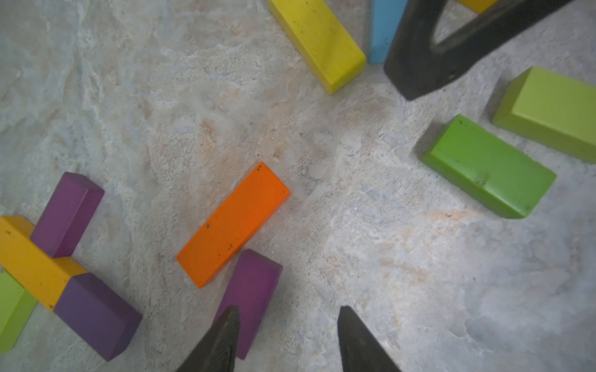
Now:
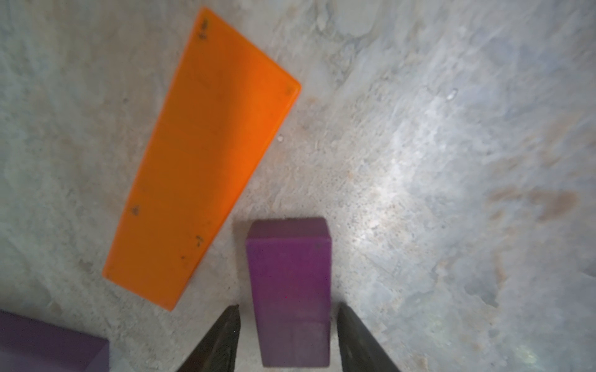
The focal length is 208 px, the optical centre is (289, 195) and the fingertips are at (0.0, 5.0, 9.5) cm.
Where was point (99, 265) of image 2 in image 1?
[167, 258]
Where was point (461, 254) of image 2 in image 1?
[370, 298]
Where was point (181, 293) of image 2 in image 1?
[210, 276]
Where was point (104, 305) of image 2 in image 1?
[154, 287]
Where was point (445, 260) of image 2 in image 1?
[361, 300]
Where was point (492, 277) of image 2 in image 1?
[391, 321]
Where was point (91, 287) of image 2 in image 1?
[154, 272]
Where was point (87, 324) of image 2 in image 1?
[137, 299]
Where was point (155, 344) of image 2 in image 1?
[170, 328]
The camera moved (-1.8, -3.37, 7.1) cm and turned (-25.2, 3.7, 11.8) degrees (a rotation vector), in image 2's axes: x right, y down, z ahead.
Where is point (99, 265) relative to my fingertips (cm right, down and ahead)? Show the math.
Same point in image 1: (167, 258)
Lens distortion: small
Corrected for the turn = (167, 258) rotated by (25.2, -3.7, -11.8) degrees = (162, 190)
Parallax in y = 190 - 265 = -75 px
Pixels from centre = 190 - 195 = -5 px
Depth = (focal length * move down - pixels from centre * move ahead) / parallax = (208 * (-3.37) - (-5) * 7.1) / (-75) = (-700.96 - (-35.5)) / (-75) = -665.46 / (-75) = 8.9 cm
Right of the camera ~ -8.1 cm
Down from the camera ~ 2.8 cm
From the fingertips = (right, down, depth) - fingertips = (-8.1, 2.8, 8.9) - (0.0, 5.0, 9.5) = (-8.1, -2.2, -0.6) cm
Is that point where the fingertips would close? no
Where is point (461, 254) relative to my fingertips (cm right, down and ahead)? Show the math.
Same point in image 1: (370, 298)
Lens distortion: small
Corrected for the turn = (370, 298) rotated by (25.2, -3.7, -11.8) degrees = (357, 184)
Parallax in x = 357 - 461 = -104 px
Pixels from centre = 357 - 289 = 68 px
Depth = (focal length * move right - pixels from centre * move ahead) / parallax = (208 * (-1.8) - 68 * 7.1) / (-104) = (-374.4 - 482.8) / (-104) = -857.2 / (-104) = 8.2 cm
Right of the camera = (x - centre x) * depth / focal length = (461 - 289) * 8.2 / 208 = 6.8 cm
Down from the camera = (y - centre y) * depth / focal length = (254 - 195) * 8.2 / 208 = 2.3 cm
From the fingertips = (right, down, depth) - fingertips = (6.8, 2.3, 8.2) - (0.0, 5.0, 9.5) = (6.8, -2.7, -1.3) cm
Is that point where the fingertips would close? no
